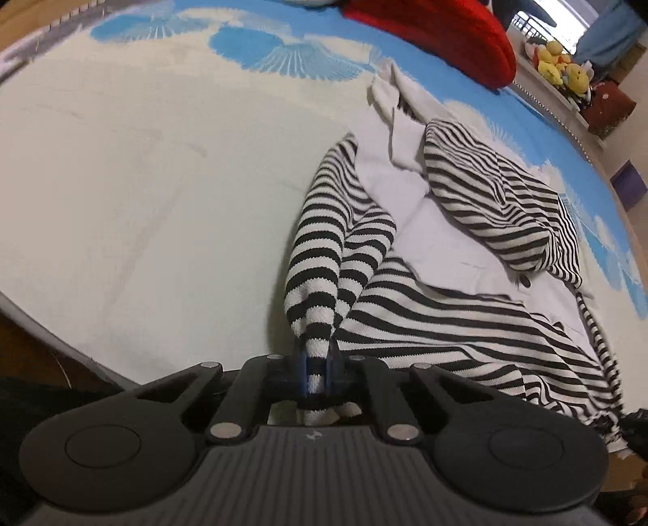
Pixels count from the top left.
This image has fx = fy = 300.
The camera's distance to pixel (488,404) comes out to 2.5 inches.
The distance between the lens and the mound at (498,202) is 13.0 inches.
Between the thick folded red knitted blanket at (438,36) and pixel (344,70), the one closer to the camera is pixel (344,70).
The camera is separated from pixel (464,217) by 12.2 inches.
From the viewpoint of this photo, pixel (167,92) is 11.3 inches away.
From the look of it, pixel (108,281) is 7.3 inches from the camera.
Along the camera's viewing axis, pixel (478,215) is 12.0 inches out.
